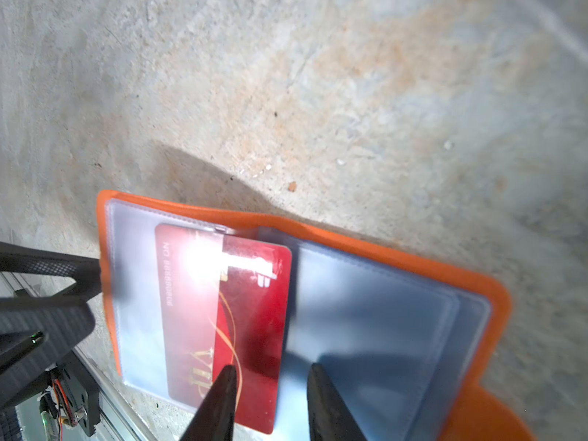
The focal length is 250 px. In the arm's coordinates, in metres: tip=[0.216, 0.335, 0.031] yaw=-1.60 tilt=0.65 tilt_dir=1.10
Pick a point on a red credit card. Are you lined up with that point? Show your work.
Red credit card: pixel (252, 305)
Spot straight below the gripper: (271, 372)
Error right in the picture ≈ -0.006 m
Error up in the picture ≈ 0.026 m
Picture right, in the arm's axes = (cos(yaw), sin(yaw)) = (cos(-1.60), sin(-1.60)) = (-0.029, -1.000)
Picture up, in the arm's axes = (-sin(yaw), cos(yaw)) = (1.000, -0.029)
Move = error right × picture right + error up × picture up = -0.006 × (-0.029, -1.000) + 0.026 × (1.000, -0.029) = (0.026, 0.005) m
New position = tip + move = (0.216, 0.335) + (0.026, 0.005) = (0.242, 0.340) m
Length of the move = √(0.026² + 0.005²) = 0.026 m
Lined up (within 0.02 m)? 0.026 ≥ 0.02, so no
